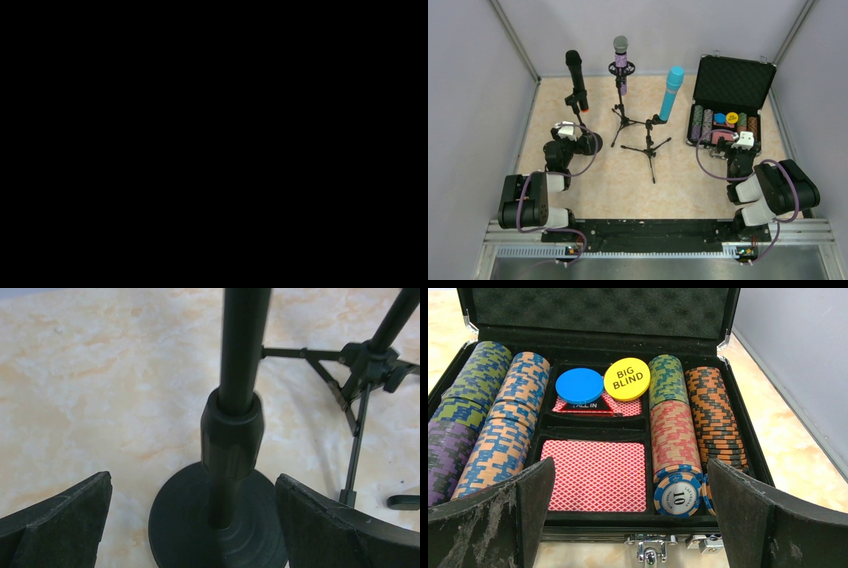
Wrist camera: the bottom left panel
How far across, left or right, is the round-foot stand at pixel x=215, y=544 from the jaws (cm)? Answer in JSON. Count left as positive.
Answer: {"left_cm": -1.8}
